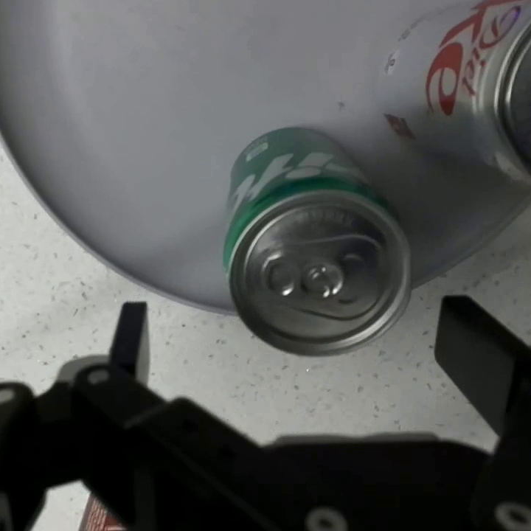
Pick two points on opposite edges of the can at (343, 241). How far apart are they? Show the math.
Real span ≈ 5.1 cm
Edges: (226, 241), (407, 241)
Span in the image = 407 − 226 = 181 px
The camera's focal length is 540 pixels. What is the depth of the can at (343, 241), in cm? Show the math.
Distance = focal length × real span / span in the image = 540 × 5.1 / 181 = 15.2 cm
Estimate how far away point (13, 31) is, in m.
0.232
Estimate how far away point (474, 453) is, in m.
0.095
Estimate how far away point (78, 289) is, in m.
0.279
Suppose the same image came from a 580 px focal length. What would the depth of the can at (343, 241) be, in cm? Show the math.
Distance = focal length × real span / span in the image = 580 × 5.1 / 181 = 16.3 cm
